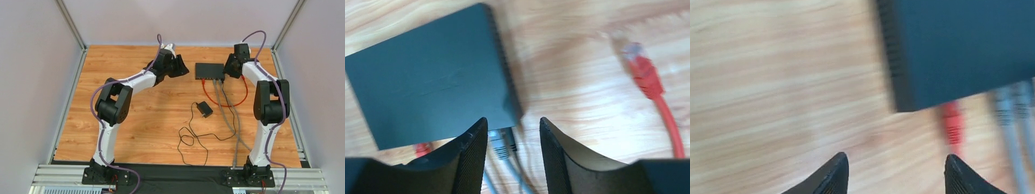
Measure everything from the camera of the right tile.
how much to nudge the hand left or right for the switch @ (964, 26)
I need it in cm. 4.7 cm right
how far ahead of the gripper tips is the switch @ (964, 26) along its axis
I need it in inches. 5.1 in
